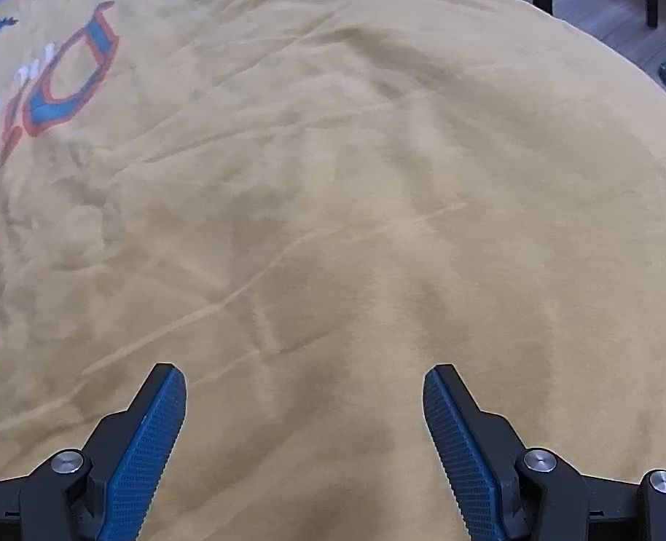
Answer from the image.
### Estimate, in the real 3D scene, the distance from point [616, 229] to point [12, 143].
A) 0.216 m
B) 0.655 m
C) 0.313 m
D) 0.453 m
D

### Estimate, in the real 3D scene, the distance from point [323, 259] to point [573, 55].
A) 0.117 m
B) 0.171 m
B

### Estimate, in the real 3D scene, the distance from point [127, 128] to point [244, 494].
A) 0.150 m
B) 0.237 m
B

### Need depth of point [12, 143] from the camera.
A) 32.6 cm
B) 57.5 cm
A

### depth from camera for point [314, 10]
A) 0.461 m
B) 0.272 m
B

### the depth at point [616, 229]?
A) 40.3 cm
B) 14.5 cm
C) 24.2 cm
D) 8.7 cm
B

